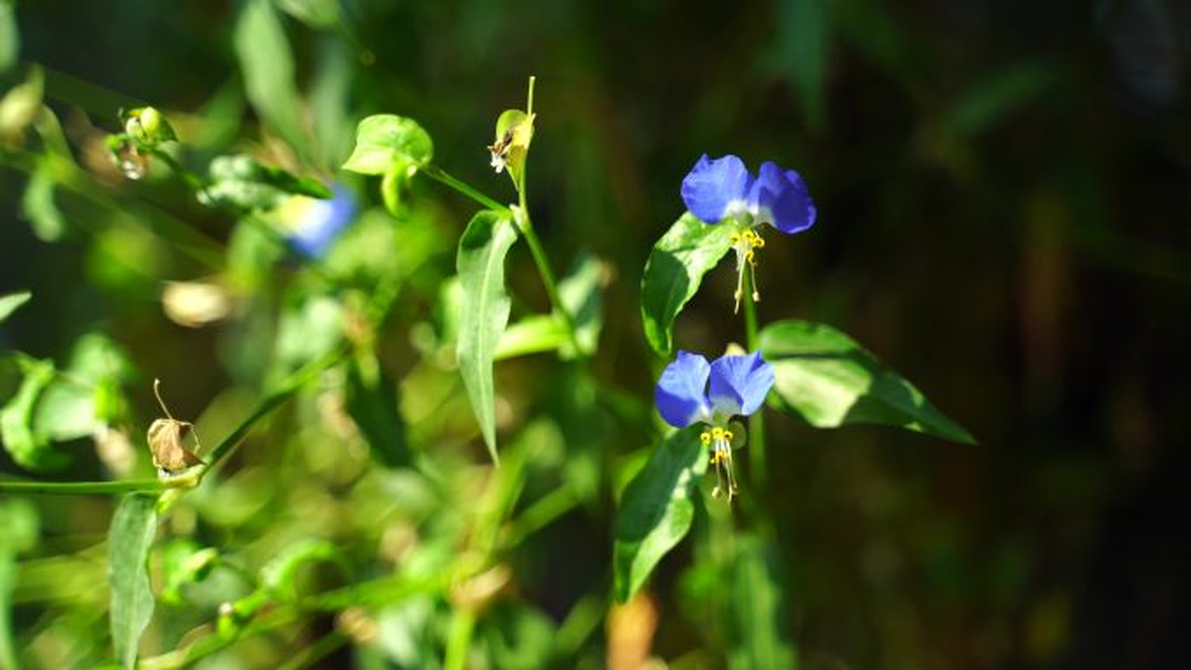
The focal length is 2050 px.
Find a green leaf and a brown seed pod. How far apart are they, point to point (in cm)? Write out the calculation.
Green leaf: pixel (483, 312), depth ≈ 39.5 cm
Brown seed pod: pixel (171, 441), depth ≈ 40.4 cm
Gap across the image ≈ 6.7 cm
Depth gap = 40.4 − 39.5 = 0.9 cm
Straight-line distance = √(gap across the image² + depth gap²) = √(6.7² + 0.9²) = 6.8 cm
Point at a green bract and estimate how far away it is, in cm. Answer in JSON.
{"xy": [678, 274], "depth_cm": 39.4}
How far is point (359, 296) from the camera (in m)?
0.517
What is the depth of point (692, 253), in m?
0.397
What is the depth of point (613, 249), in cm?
59.0
